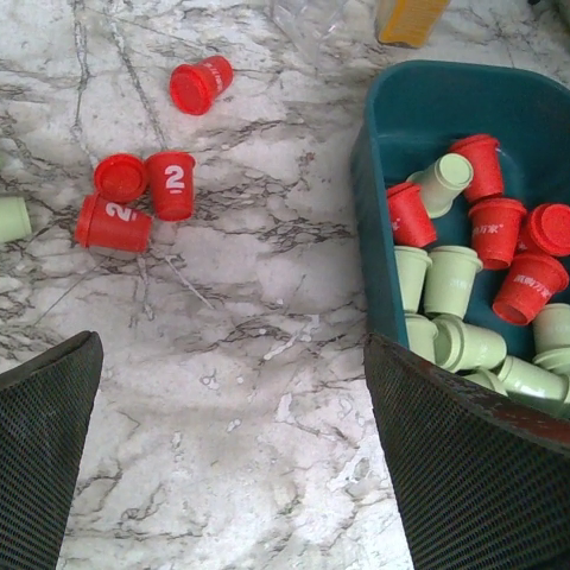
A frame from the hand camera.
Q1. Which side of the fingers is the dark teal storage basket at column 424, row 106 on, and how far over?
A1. 14.5 centimeters to the right

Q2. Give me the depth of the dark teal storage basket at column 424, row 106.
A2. 34.0 centimeters

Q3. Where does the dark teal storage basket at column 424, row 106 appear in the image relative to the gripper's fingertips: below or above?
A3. above

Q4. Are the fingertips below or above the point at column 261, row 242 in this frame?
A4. below

